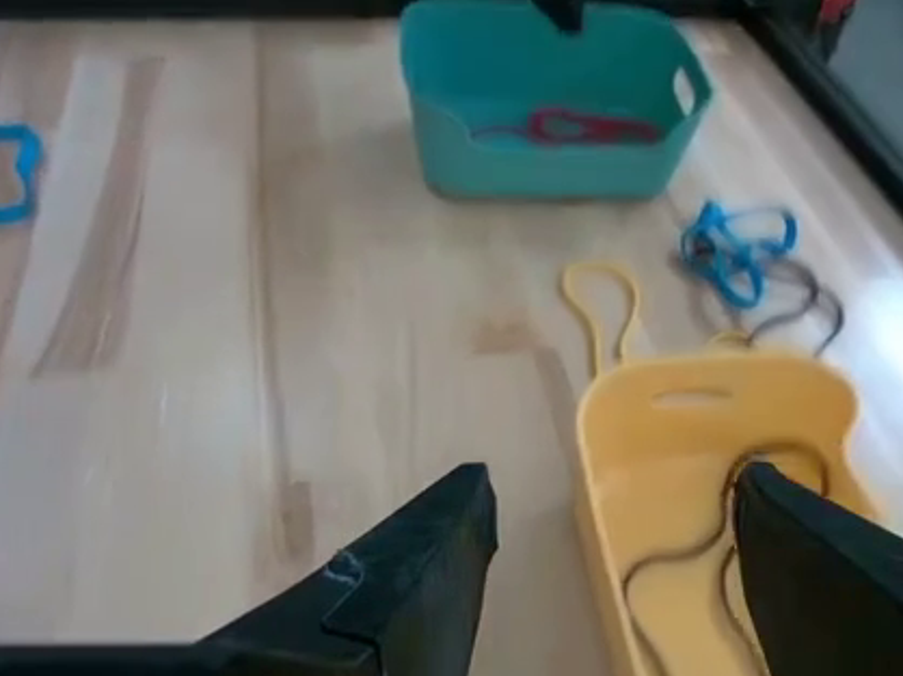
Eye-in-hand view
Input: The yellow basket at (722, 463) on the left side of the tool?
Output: no
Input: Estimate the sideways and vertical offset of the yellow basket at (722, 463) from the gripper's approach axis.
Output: right by 5.4 cm, down by 7.4 cm
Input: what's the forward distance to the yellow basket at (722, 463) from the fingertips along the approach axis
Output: ~15.4 cm
